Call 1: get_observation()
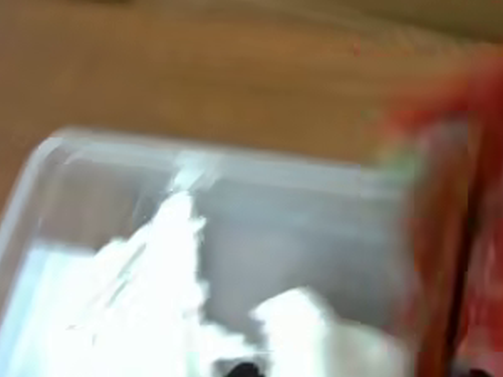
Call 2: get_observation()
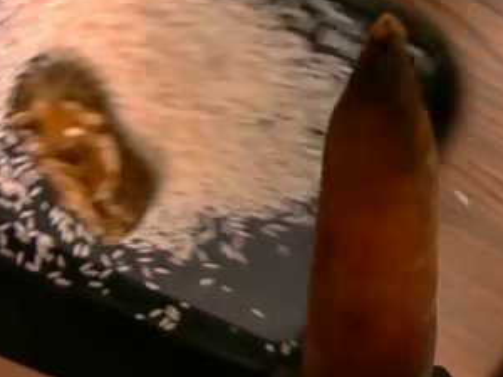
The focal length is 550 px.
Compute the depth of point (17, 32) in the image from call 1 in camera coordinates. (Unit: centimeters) The depth is 52.9 cm.
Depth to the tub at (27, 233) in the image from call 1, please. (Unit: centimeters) Close to 31.0 cm.
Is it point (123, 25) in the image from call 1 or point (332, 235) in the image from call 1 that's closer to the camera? Pretty sure it's point (332, 235) in the image from call 1.
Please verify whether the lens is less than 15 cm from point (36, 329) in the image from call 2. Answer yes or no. no
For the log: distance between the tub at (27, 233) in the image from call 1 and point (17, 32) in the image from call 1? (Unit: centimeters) 28.6 cm
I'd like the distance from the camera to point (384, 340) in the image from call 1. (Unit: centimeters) About 28.9 cm from the camera.
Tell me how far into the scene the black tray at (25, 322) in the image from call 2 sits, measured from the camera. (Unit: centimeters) About 25.6 cm.
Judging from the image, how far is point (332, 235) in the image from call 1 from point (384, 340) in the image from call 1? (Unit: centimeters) Looks like 7.4 cm.
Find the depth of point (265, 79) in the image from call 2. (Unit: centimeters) Point (265, 79) in the image from call 2 sits about 20.8 cm away.
